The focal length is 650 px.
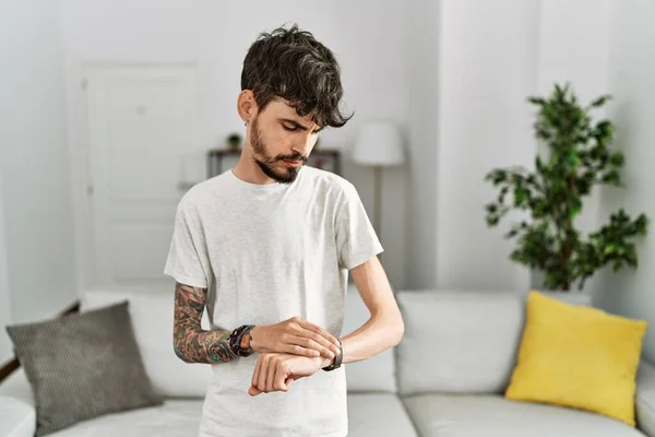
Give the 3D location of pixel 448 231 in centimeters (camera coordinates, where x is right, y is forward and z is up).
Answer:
(73, 391, -8)

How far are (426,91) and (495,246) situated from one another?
3.96ft

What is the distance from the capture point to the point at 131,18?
213 inches

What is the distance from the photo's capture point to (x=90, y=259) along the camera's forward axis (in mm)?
5691

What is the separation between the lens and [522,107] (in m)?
3.67

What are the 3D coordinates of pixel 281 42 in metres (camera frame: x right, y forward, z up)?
(-0.07, 1.01, 0.27)

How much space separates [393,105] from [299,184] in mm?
4449

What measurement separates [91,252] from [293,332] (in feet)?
16.9

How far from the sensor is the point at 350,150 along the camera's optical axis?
18.1 ft

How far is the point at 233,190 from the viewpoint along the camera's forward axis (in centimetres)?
112

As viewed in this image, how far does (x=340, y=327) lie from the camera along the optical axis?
1.15 meters

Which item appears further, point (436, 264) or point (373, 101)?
point (373, 101)

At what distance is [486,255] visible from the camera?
3.88 metres

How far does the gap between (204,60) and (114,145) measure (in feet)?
3.53

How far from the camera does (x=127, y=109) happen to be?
556 cm

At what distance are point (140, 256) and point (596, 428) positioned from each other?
4241 millimetres

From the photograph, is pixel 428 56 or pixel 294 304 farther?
pixel 428 56

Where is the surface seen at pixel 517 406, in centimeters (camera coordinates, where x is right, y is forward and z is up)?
(74, 254, -74)

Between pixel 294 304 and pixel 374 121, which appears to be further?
pixel 374 121

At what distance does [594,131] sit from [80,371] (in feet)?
8.00

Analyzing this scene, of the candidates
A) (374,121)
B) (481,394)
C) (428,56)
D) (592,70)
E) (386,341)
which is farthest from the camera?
(374,121)

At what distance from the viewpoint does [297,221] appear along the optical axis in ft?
3.62

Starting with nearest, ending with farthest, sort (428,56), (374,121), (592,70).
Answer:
(592,70) → (428,56) → (374,121)
